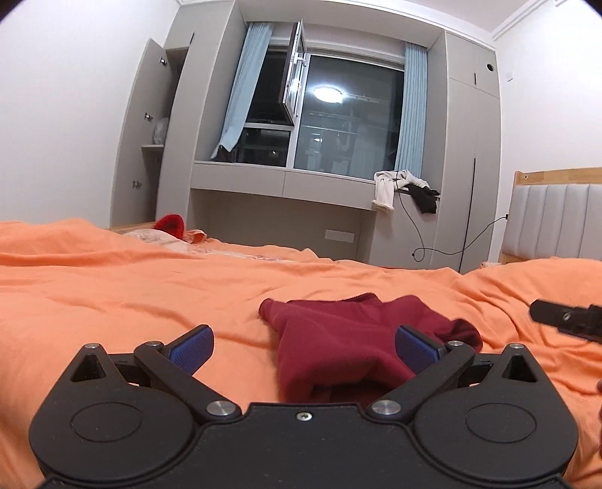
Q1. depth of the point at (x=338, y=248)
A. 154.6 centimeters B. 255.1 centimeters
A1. B

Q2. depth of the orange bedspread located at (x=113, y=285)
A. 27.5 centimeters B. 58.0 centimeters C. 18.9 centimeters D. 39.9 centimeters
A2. D

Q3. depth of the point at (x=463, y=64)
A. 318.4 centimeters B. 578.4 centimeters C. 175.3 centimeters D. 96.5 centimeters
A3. C

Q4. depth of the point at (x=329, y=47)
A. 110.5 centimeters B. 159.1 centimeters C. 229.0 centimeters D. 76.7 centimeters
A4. C

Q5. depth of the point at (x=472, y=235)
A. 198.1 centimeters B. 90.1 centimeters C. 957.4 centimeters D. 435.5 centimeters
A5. A

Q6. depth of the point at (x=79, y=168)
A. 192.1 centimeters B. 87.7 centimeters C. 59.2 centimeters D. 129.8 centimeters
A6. D

